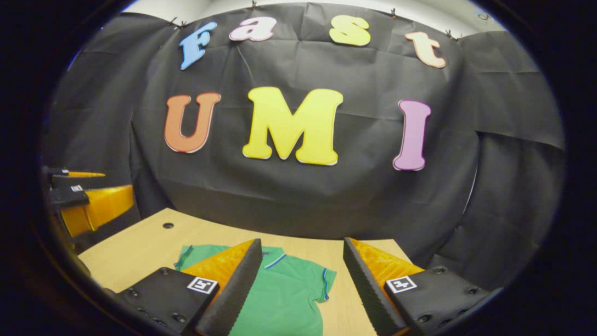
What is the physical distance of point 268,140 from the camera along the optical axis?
2.100 feet

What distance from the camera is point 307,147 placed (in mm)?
625

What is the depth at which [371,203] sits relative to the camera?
25.08 inches

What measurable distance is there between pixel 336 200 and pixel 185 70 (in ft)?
3.362

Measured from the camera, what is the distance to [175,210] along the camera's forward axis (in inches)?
28.94

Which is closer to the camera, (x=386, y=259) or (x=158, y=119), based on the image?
(x=386, y=259)

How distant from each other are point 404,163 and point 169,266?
0.919 metres

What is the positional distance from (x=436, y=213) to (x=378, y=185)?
0.361m

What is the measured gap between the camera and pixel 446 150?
54.6 centimetres

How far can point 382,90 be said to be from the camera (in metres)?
0.571

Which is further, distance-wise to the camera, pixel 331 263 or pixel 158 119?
pixel 158 119

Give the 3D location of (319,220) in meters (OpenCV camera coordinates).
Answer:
(0.083, 0.242, 0.678)

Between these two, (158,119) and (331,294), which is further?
(158,119)

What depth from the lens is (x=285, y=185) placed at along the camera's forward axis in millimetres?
651

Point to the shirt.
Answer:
(281, 303)

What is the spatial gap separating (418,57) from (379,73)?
0.276 metres

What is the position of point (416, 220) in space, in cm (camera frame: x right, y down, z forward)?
(51.6, 26.3, 61.5)

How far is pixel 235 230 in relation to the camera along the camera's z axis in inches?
26.76
